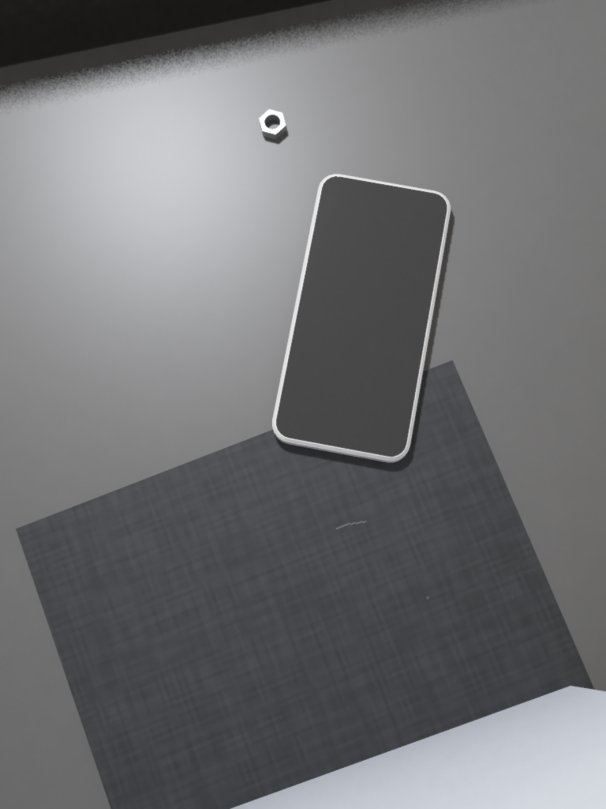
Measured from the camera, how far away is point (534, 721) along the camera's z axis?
481 millimetres

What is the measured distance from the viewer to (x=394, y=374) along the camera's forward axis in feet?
1.926

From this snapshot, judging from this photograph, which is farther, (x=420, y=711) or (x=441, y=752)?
(x=420, y=711)

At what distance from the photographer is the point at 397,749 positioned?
0.554 meters

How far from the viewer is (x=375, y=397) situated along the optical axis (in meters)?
0.585

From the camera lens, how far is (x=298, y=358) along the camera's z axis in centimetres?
58.9

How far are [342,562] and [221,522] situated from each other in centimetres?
6.5

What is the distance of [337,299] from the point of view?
59.5 cm

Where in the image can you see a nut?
(269, 117)

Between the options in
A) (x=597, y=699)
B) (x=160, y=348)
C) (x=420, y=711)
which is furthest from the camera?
(x=160, y=348)

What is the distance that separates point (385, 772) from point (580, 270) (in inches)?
11.04

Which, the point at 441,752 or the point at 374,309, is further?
the point at 374,309

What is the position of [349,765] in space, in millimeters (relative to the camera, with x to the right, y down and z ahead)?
(22, 175, 555)

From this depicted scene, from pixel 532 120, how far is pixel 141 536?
30.6cm

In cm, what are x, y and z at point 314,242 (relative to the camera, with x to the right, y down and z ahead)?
(0.6, -8.5, 60.2)

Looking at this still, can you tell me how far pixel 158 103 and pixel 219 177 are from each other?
55 millimetres

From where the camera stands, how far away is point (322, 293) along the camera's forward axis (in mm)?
596

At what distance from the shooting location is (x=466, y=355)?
0.598 m
